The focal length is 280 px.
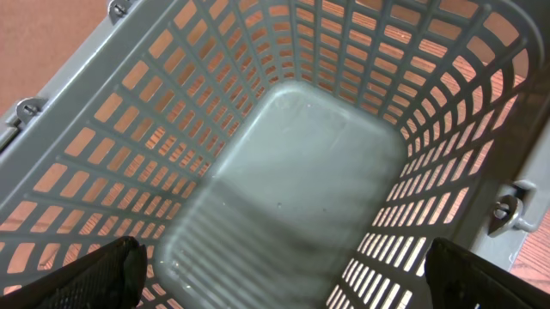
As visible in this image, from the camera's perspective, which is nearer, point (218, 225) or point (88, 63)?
point (88, 63)

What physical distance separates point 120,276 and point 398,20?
0.900ft

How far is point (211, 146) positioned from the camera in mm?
385

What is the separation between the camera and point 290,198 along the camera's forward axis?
0.40 m

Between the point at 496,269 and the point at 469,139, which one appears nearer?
the point at 496,269

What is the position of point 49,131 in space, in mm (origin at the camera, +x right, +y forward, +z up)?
(-157, 191, 16)

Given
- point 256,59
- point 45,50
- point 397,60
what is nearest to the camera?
point 397,60

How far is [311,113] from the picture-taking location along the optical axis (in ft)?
1.42

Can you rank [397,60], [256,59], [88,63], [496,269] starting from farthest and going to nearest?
[256,59], [397,60], [88,63], [496,269]

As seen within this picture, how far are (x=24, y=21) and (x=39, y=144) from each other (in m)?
0.45

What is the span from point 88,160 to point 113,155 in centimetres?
2.0

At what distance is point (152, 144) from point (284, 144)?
7.55 inches

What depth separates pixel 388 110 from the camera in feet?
1.23

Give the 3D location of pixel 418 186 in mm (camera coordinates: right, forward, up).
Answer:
(146, 287, -32)

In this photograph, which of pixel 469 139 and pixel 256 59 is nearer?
pixel 469 139

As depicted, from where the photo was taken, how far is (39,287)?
0.06m

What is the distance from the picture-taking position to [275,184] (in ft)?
1.34

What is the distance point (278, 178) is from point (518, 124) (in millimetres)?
293

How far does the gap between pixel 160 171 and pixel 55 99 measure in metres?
0.15

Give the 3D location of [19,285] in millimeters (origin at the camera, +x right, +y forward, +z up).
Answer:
(-206, 222, -104)

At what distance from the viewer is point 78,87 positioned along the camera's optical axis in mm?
194

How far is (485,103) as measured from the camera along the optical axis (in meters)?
0.22

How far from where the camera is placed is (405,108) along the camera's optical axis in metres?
0.35
